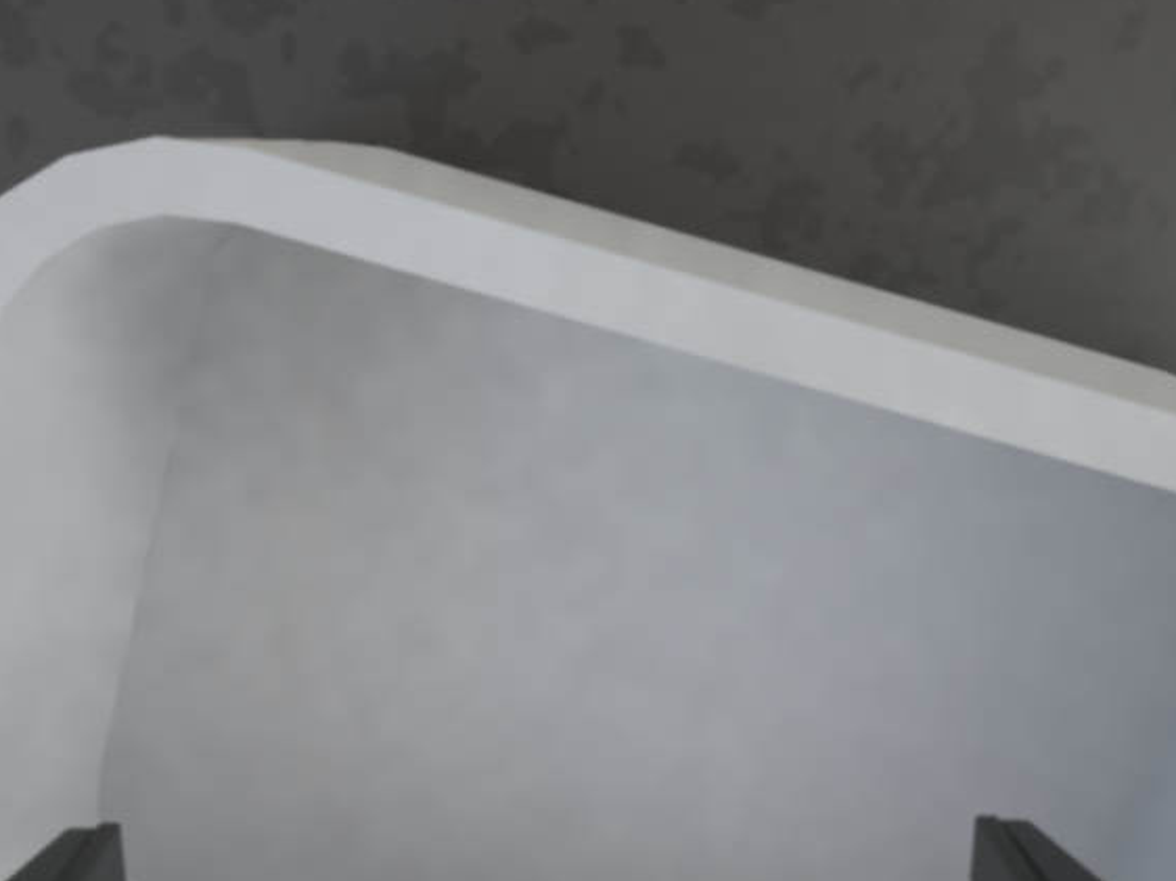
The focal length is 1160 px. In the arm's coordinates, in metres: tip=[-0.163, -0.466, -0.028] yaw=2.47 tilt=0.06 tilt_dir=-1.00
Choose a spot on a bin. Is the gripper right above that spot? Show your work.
Bin: at (515, 553)
Going straight down, the gripper lands at: (573, 563)
Gap right in the picture ≈ -0.009 m
Gap up in the picture ≈ 0.002 m
Picture right, in the arm's axes = (cos(yaw), sin(yaw)) = (cos(2.47), sin(2.47)) = (-0.783, 0.622)
Picture up, in the arm's axes = (-sin(yaw), cos(yaw)) = (-0.622, -0.783)
Move = gap right · picture right + gap up · picture up = -0.009 · (-0.783, 0.622) + 0.002 · (-0.622, -0.783) = (0.006, -0.007) m
Goal = tip + move = (-0.163, -0.466) + (0.006, -0.007) = (-0.157, -0.473) m
Distance to move = √(0.006² + (-0.007)²) = 0.009 m
Lined up (within 0.02 m)? 0.009 < 0.02, so yes
